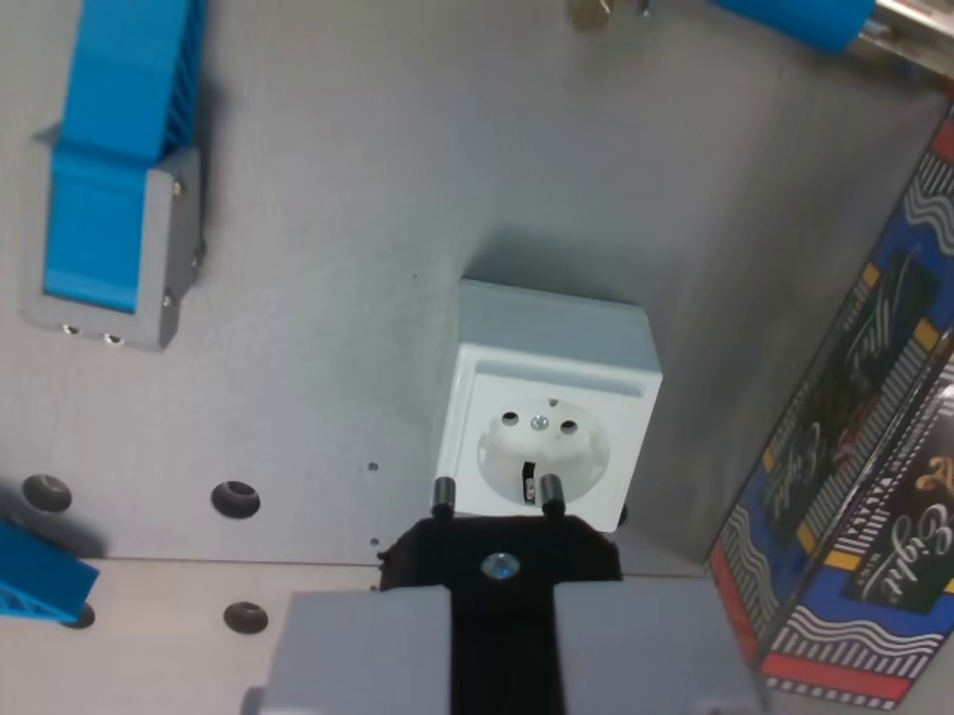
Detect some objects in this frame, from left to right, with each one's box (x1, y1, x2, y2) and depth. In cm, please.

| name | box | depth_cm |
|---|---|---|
| blue plastic part | [0, 523, 98, 623] | 32.6 |
| blue plastic part | [43, 0, 206, 313] | 24.0 |
| white power socket | [435, 280, 662, 532] | 26.1 |

